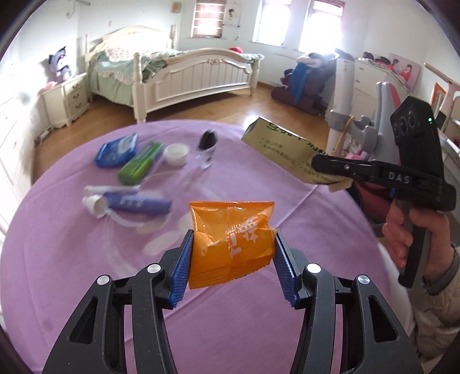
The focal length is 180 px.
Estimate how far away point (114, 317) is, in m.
0.047
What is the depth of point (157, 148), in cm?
24.5
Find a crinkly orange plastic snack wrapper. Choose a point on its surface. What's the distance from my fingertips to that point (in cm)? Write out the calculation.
Where the fingertips would meet: pixel (231, 239), depth ≈ 13.1 cm
Crinkly orange plastic snack wrapper: pixel (230, 242), depth ≈ 10.3 cm
Forward = object depth − fingertip depth = 10.3 − 13.1 = -2.8 cm
Right of the fingertips ≈ -0.1 cm
Down from the fingertips ≈ -0.5 cm
Distance = √(forward² + right² + down²) = √((-2.8)² + (-0.1)² + (-0.5)²) = 2.8 cm
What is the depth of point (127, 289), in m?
0.061
